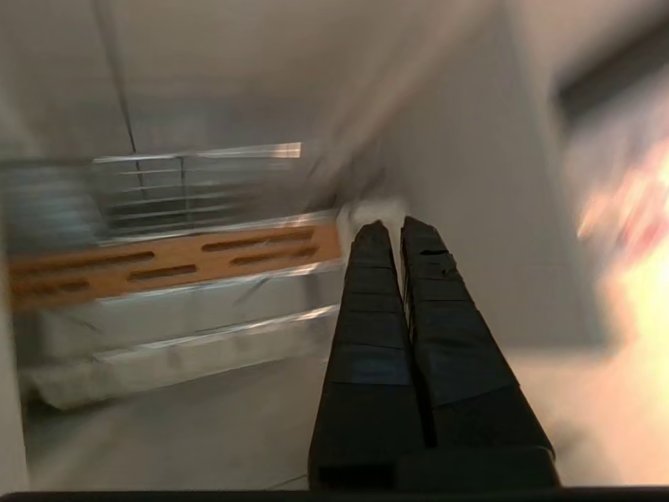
Work out which of the surface at (501,119) and the surface at (454,150) is closer to the camera.
the surface at (501,119)
What's the range from the camera to the surface at (531,73), in centimetres?
about 33.8 centimeters
When you look at this photo, can you tell me which of the two, the surface at (342,224) or the surface at (495,235), is positioned farther away from the camera that took it?
the surface at (342,224)
Estimate the distance between the camera and the surface at (462,30). Give it in centimetres.
about 40.2 centimeters
Estimate how far from the lens the surface at (455,110) is. Give it in centimetres.
about 42.4 centimeters
Checking: how far is the surface at (342,224) from the surface at (495,235), in centimetres?
about 15.8 centimeters
